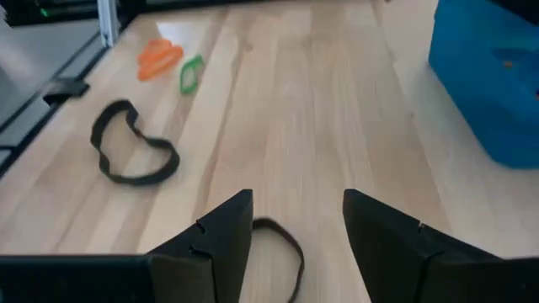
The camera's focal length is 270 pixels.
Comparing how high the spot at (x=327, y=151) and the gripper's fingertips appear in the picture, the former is higher.
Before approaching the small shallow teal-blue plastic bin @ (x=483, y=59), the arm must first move 15.8 cm to the right and 5.0 cm up.
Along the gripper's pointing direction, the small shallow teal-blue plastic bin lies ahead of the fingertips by 13.2 cm.
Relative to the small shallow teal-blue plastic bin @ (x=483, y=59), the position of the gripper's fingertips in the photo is lower.
